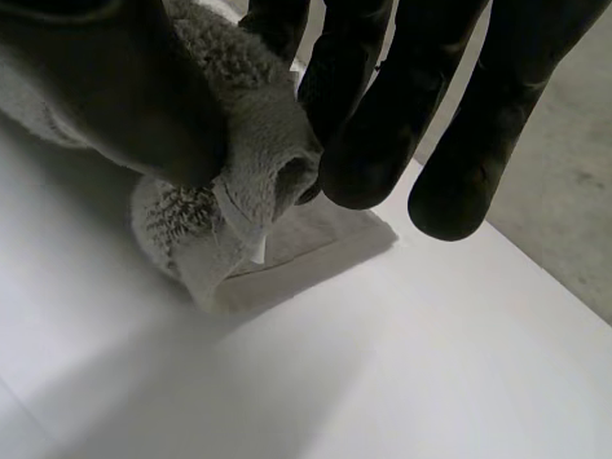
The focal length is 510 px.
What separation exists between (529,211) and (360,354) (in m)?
0.398

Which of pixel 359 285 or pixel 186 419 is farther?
pixel 359 285

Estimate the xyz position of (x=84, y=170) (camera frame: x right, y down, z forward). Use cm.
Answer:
(-12.4, -3.3, 28.1)

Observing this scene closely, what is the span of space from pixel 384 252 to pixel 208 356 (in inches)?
7.89

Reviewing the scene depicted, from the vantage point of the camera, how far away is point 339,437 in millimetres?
239

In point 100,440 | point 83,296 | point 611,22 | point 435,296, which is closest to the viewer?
point 100,440

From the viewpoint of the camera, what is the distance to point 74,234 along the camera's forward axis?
24.4 centimetres

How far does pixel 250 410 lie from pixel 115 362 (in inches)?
2.45

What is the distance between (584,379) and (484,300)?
107 millimetres

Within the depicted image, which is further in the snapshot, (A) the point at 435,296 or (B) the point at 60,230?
(A) the point at 435,296

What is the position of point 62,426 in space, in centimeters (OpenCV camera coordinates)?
(-8.7, 7.0, 17.7)

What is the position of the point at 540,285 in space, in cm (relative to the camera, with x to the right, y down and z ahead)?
(25.0, 6.0, 55.0)

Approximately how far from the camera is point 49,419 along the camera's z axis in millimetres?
176

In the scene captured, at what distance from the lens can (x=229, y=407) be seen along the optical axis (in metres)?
0.219

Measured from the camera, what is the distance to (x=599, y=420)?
0.391 m

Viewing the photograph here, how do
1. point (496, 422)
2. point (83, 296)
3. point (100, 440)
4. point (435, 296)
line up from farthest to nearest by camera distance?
point (435, 296)
point (496, 422)
point (83, 296)
point (100, 440)

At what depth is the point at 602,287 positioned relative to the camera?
0.587 m

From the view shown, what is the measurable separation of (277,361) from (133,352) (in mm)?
72

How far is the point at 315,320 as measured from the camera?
0.953 ft

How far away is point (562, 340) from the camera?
18.40 inches

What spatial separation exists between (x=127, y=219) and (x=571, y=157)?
0.491 m

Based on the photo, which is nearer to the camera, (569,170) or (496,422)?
(496,422)

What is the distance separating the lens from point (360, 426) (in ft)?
0.823
